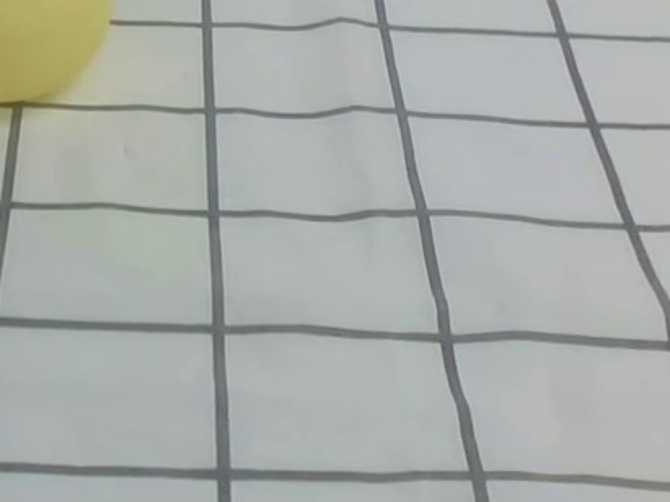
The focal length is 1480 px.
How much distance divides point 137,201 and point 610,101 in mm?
127

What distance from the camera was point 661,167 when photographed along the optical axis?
1.212ft

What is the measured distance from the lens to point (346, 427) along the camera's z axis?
0.953ft

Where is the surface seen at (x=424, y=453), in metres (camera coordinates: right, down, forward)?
(0.017, 0.039, 0.288)

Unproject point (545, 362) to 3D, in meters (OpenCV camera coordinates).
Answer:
(0.043, 0.023, 0.312)

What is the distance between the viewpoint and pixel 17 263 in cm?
31.7

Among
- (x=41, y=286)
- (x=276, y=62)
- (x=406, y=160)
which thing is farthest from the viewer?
(x=276, y=62)

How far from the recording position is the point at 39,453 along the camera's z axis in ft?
0.906

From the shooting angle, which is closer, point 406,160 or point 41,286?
point 41,286

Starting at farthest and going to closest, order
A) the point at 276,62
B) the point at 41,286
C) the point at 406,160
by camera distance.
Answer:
the point at 276,62 > the point at 406,160 > the point at 41,286

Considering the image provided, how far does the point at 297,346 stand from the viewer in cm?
30.7

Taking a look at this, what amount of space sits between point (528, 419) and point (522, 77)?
0.123 metres

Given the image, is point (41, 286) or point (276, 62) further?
point (276, 62)

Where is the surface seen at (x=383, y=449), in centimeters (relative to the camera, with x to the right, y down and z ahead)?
(0.9, 3.8, 28.8)

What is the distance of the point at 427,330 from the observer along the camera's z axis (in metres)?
0.315

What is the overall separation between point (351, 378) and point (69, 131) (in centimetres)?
10.3

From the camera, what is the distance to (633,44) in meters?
0.410

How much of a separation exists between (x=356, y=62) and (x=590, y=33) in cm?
6.6

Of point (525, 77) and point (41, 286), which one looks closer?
point (41, 286)

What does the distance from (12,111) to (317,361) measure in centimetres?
10.9

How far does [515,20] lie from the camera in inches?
16.34

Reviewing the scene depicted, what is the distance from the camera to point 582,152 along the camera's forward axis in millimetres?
370

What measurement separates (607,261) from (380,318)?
0.056 meters
